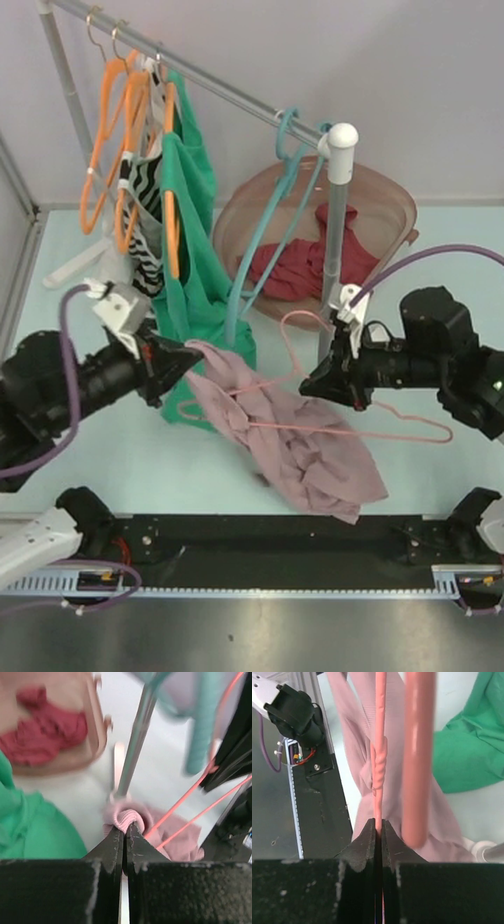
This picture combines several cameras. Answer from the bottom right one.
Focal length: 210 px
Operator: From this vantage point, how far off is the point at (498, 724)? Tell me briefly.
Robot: 36.1 cm.
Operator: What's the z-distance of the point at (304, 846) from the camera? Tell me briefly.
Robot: 44.7 cm from the camera.
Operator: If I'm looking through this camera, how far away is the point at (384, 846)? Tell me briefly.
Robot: I'd say 9.4 cm.
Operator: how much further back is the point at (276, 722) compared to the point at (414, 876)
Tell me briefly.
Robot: It's 37.8 cm farther away.
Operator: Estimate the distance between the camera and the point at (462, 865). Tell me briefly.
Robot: 3.4 cm, roughly.
